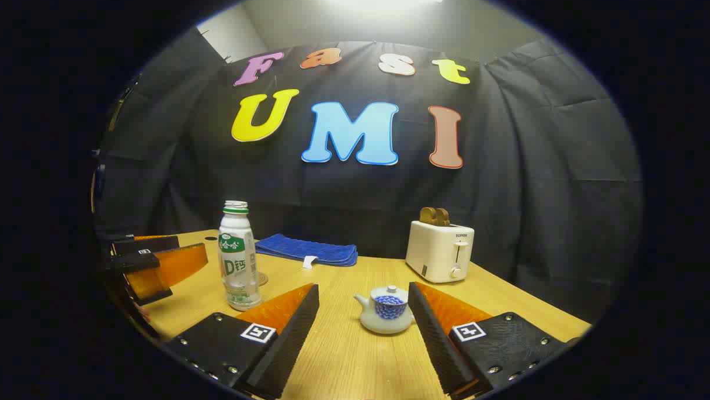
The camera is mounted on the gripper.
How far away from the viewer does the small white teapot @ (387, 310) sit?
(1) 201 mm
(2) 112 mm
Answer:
1
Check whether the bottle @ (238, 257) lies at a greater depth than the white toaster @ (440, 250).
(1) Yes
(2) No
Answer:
2
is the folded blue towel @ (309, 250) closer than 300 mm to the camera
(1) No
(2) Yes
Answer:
1
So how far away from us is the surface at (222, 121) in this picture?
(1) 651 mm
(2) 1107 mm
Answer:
1
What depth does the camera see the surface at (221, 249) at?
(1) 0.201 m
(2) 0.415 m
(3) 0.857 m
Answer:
1
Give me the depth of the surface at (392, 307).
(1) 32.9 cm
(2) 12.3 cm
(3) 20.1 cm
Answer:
3
